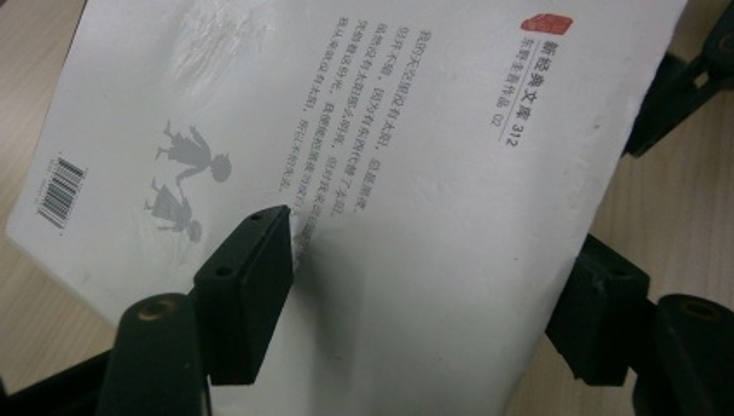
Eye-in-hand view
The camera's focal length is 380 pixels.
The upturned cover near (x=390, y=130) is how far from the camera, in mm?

It's roughly 88 millimeters from the lens.

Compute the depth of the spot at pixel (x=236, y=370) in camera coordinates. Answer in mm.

Its depth is about 65 millimeters.

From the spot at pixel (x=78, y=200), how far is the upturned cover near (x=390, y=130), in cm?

Roughly 11.0 centimeters in a straight line.

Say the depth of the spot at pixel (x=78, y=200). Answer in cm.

Close to 12.5 centimeters.

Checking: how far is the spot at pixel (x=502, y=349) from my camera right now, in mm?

I'd estimate 73 millimeters.

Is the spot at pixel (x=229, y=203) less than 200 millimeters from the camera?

yes

